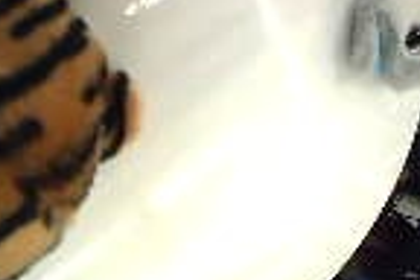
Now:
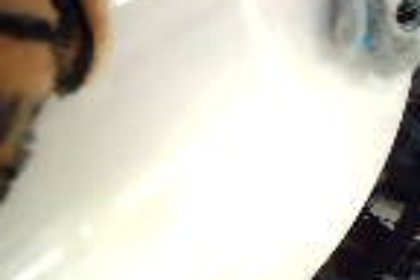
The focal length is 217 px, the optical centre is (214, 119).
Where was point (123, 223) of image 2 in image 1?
[178, 230]
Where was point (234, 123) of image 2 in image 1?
[267, 144]
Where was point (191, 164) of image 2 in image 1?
[233, 180]
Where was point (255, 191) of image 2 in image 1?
[284, 198]
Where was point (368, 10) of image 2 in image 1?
[381, 37]
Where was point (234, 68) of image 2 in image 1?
[267, 100]
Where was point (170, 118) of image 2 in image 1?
[217, 145]
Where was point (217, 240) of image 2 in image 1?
[252, 241]
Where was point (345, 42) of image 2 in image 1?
[362, 67]
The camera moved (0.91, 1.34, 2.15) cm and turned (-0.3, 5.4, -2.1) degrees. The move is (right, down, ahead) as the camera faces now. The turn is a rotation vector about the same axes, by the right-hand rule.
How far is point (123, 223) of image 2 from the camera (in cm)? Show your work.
Same point in image 1: (178, 230)
Lens distortion: too large to triangulate
Estimated depth ≈ 9.4 cm
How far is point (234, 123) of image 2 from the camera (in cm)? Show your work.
Same point in image 1: (267, 144)
Lens distortion: small
Without the rotation = (267, 144) rotated by (0.3, -5.4, 2.1) degrees = (245, 144)
Parallax in y = 144 - 123 = 21 px
Pixels from centre = 144 - 119 = 25 px
Depth = (focal length * move down - pixels from centre * move ahead) / parallax = (217 * 1.34 - 25 * 2.15) / 21 = (290.78 - 53.75) / 21 = 237.03 / 21 = 11.3 cm
